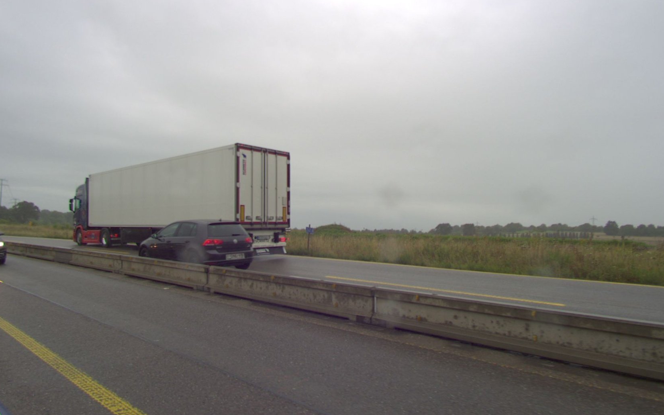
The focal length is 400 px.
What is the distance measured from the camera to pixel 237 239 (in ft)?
30.2

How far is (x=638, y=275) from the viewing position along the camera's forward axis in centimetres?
1042

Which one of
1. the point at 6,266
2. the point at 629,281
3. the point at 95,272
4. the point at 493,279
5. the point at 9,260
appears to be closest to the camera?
the point at 493,279

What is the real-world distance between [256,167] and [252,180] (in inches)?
17.1

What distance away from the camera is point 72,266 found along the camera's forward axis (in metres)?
12.4

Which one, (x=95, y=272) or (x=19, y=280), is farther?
(x=95, y=272)

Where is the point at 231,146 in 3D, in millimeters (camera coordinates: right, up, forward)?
(-3533, 2089, 13919)

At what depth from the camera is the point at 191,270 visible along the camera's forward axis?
842 cm

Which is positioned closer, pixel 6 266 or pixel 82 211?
pixel 6 266

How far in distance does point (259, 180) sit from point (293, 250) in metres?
4.07

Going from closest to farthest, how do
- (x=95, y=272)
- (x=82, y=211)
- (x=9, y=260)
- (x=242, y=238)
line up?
(x=242, y=238) < (x=95, y=272) < (x=9, y=260) < (x=82, y=211)

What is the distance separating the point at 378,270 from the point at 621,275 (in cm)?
612

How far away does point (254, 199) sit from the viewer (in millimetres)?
13024

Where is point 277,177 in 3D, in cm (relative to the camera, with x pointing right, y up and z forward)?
(-179, 95, 1308)

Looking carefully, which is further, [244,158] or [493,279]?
[244,158]

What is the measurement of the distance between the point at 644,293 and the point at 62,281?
1288 cm

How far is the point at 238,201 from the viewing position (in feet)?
44.6

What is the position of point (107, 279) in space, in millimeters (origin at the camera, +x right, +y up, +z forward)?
(-6255, -1960, 10859)

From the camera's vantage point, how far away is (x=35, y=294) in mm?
7721

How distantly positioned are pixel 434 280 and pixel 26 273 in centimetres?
1099

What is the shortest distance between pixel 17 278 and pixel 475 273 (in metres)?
12.2

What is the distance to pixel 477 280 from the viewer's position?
31.7 feet

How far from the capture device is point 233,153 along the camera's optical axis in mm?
13803
